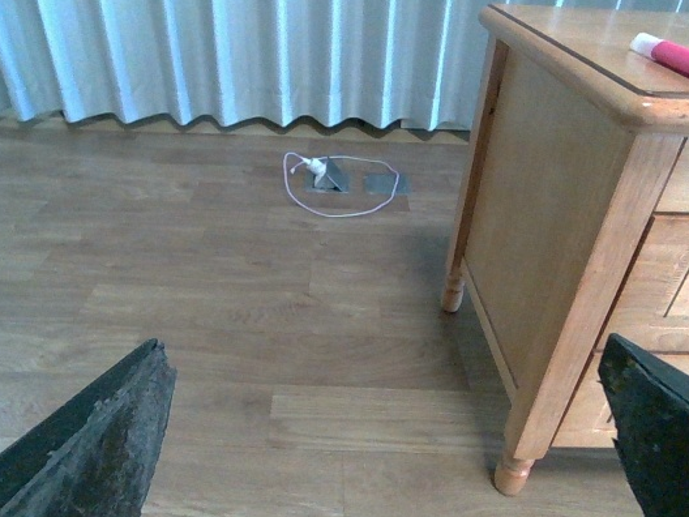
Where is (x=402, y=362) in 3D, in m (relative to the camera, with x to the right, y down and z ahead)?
(0.096, 0.172, 0.869)

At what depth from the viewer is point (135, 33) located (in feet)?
4.993

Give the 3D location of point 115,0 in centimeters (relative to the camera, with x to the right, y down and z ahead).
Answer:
(-65.7, -74.0, 145.9)

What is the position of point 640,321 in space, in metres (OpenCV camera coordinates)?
(0.275, 0.059, 0.490)

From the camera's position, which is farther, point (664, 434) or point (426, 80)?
point (426, 80)

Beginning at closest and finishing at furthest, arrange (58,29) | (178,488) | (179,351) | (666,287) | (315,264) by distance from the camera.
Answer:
(666,287)
(178,488)
(179,351)
(315,264)
(58,29)

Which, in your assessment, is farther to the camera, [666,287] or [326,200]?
[326,200]

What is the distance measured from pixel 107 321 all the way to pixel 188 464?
0.353 meters

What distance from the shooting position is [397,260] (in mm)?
1126

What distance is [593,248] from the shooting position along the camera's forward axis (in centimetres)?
43.9

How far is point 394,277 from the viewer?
107.4 cm

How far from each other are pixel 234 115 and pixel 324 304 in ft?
3.076

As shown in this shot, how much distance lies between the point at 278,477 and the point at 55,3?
1477mm

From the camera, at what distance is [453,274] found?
93.4 centimetres

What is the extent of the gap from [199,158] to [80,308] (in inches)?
27.79

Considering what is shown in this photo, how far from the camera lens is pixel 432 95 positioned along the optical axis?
1.657 meters

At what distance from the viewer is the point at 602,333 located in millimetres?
496

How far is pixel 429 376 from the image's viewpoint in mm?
846

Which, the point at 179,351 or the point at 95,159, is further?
the point at 95,159

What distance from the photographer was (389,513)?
2.114 ft

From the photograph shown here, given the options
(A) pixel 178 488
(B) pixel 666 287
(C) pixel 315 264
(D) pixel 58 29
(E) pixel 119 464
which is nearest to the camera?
(E) pixel 119 464

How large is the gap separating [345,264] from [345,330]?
20.9cm

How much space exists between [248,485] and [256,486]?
0.034ft
